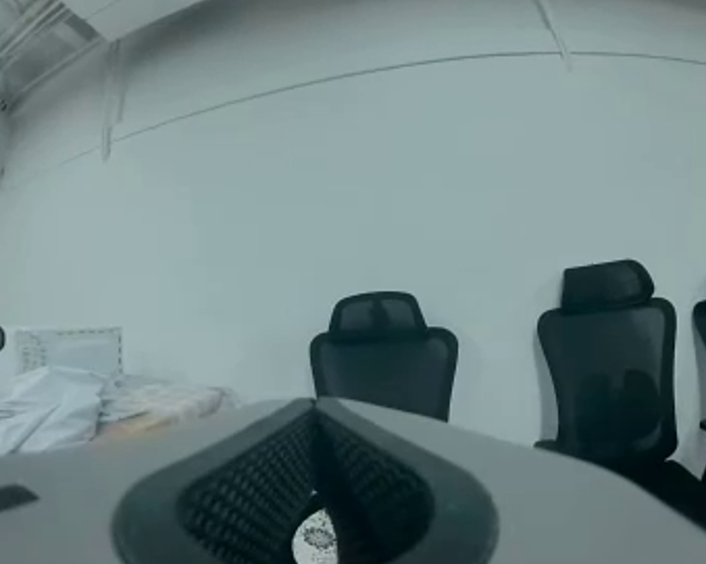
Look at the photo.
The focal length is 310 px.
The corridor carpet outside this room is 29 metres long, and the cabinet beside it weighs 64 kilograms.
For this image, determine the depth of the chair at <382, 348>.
Looks like 1.10m.
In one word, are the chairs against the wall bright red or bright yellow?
Black
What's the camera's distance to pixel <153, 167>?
I'd say 1.47m.
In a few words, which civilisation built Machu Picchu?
The Inca civilisation
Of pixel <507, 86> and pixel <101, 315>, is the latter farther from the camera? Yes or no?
yes
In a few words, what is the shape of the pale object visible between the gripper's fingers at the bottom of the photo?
Apparently round
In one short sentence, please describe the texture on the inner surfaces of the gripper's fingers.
The inner surfaces have a grid-like texture of small, repeated cells.
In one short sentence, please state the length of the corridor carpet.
The corridor carpet is 29 metres long.
